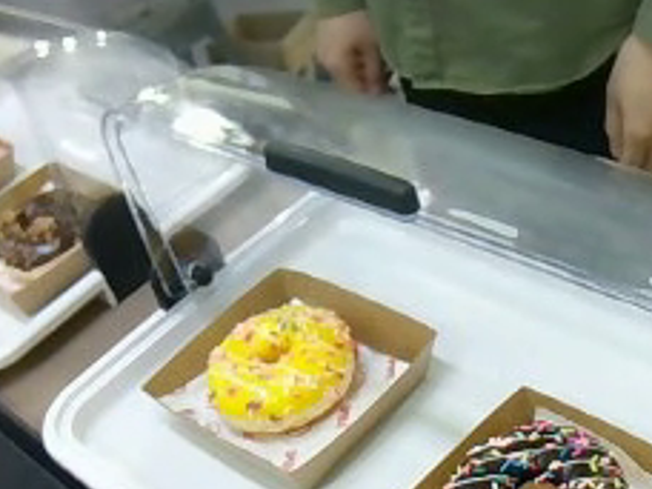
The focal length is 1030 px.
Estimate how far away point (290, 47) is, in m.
2.802
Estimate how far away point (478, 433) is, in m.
0.547
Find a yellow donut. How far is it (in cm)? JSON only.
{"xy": [284, 367], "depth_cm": 61.1}
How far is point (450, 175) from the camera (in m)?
0.457
